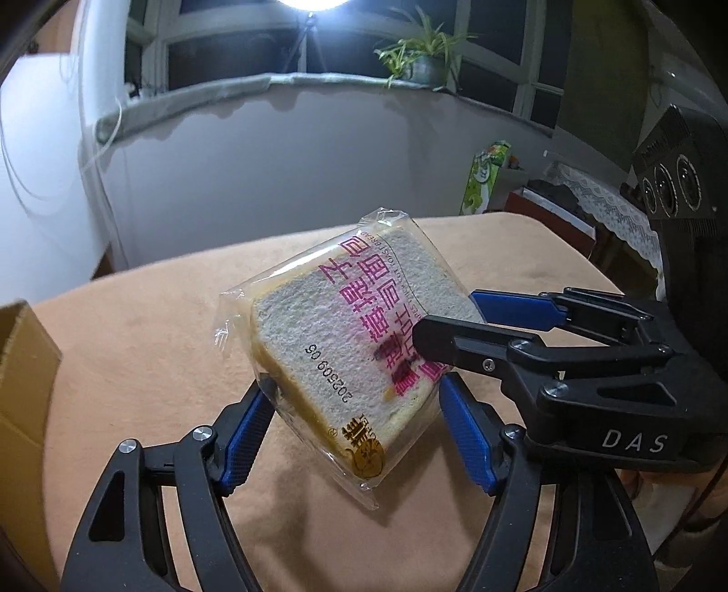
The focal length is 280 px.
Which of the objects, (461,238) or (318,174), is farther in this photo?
(318,174)

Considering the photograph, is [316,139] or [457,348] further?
[316,139]

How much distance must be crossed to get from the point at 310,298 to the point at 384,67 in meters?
0.785

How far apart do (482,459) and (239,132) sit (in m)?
0.688

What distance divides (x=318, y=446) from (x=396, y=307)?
0.064m

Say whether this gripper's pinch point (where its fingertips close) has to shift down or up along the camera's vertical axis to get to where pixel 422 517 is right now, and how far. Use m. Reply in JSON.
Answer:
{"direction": "down", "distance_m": 0.076}

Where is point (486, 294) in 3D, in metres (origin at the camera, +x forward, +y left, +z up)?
(0.148, -0.073, 0.004)

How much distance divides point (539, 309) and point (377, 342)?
3.64 inches

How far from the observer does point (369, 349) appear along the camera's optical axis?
4.08 inches

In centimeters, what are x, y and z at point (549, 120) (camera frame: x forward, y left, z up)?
(137.9, -143.7, 136.2)

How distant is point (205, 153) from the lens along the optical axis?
0.504m

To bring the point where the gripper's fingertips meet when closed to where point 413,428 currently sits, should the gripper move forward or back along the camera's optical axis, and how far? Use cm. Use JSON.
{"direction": "back", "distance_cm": 2.3}

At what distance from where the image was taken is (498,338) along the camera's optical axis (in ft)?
0.296

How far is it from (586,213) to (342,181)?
40.23 inches

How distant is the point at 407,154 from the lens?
71.0 centimetres

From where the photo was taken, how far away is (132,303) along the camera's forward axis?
0.646 ft

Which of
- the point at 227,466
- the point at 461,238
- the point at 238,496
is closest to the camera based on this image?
the point at 227,466

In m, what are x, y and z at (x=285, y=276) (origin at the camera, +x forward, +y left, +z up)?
(0.099, 0.026, 0.010)

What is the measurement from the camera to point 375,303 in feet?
0.367

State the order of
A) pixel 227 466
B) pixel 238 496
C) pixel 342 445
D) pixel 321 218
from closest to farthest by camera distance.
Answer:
1. pixel 227 466
2. pixel 342 445
3. pixel 238 496
4. pixel 321 218

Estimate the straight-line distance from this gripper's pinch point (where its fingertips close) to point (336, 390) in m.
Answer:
0.040

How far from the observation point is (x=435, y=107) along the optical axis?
2.072ft

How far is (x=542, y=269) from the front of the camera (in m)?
0.289

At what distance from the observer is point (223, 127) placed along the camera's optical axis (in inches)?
19.03

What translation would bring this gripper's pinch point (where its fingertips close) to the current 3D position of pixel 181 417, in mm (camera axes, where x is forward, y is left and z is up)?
(6, 108, -36)

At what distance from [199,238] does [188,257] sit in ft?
1.510

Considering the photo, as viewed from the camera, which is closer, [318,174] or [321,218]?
[318,174]
